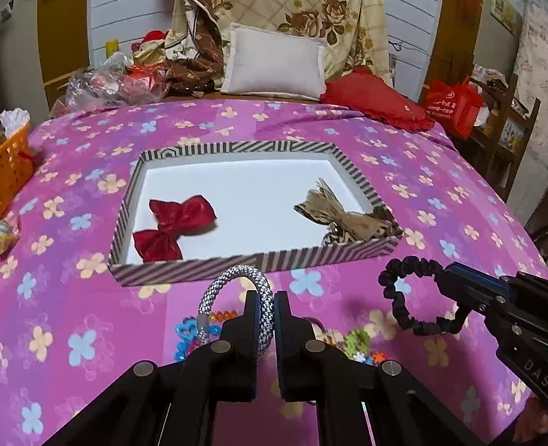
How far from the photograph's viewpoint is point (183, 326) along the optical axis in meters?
0.191

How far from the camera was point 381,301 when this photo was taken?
245 mm

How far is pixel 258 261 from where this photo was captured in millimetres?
235

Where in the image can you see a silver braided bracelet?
(236, 272)

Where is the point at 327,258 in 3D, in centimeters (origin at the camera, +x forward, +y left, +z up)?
(26.1, -5.8, -3.7)

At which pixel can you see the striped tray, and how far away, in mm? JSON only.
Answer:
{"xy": [195, 265], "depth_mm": 217}

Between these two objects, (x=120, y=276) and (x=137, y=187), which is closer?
(x=120, y=276)

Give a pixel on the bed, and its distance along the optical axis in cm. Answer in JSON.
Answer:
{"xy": [66, 319], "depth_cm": 17.7}

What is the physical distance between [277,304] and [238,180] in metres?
0.281

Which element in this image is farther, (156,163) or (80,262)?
(156,163)

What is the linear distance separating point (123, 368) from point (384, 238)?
0.970 ft

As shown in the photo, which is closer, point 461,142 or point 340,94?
point 340,94

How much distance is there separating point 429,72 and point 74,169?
5.385 feet

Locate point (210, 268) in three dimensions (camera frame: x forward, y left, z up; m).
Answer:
(0.226, 0.060, -0.042)

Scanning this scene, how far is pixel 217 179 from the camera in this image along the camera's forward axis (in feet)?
1.185

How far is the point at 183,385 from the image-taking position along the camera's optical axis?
0.056 metres

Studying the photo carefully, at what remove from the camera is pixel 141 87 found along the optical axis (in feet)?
2.267

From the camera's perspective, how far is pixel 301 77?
846mm

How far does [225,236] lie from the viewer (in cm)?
28.4

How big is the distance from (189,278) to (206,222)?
0.071 metres
